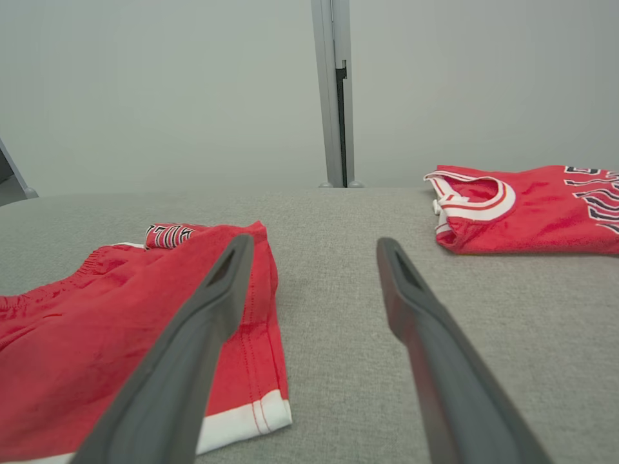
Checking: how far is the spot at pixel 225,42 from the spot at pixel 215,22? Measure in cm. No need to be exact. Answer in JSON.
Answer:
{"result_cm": 4}
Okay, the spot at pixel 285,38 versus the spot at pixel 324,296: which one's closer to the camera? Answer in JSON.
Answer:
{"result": "spot at pixel 324,296"}
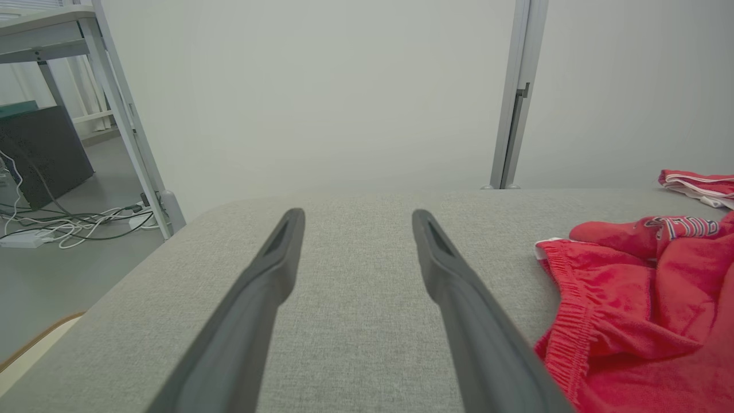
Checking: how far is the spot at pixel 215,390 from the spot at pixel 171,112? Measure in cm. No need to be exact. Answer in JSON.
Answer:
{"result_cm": 92}
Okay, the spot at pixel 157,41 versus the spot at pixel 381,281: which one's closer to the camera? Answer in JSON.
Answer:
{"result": "spot at pixel 381,281"}
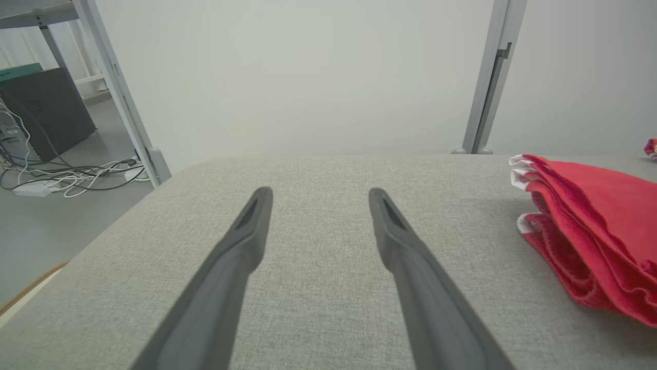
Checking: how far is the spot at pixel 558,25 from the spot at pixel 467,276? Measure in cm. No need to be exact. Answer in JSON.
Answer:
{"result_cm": 65}
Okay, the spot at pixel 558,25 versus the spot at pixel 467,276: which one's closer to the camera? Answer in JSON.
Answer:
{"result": "spot at pixel 467,276"}
